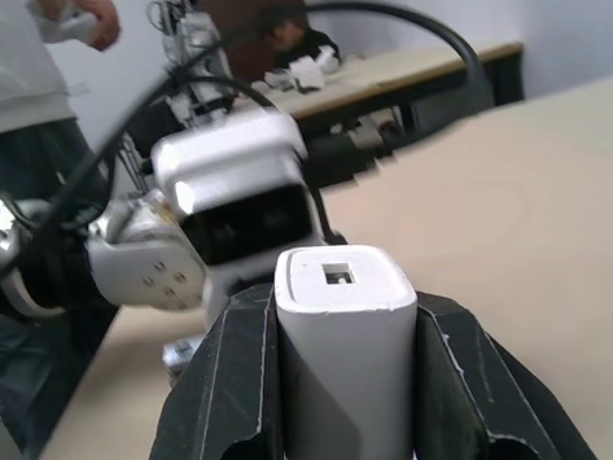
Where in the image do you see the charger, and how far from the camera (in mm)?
[346, 368], 74 mm

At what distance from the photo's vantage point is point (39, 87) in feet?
2.650

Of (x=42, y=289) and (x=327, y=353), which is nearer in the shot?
(x=327, y=353)

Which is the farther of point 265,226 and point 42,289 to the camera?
point 42,289

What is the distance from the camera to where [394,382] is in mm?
76

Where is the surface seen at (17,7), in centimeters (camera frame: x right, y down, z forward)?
(-45.9, -35.4, 81.0)

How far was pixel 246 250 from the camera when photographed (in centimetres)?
17.5

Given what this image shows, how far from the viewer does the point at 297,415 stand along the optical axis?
0.077 metres

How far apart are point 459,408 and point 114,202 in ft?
0.814

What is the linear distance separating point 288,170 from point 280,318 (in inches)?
3.33

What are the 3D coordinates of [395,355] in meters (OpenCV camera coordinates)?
(0.013, 0.019, 0.075)

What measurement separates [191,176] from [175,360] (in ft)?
0.222

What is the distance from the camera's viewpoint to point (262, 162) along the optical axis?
153 mm

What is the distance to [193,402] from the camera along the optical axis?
0.201 feet

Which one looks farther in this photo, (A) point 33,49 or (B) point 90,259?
(A) point 33,49

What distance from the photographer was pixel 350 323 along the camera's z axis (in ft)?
0.239

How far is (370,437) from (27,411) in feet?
2.527

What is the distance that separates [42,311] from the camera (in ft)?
0.889
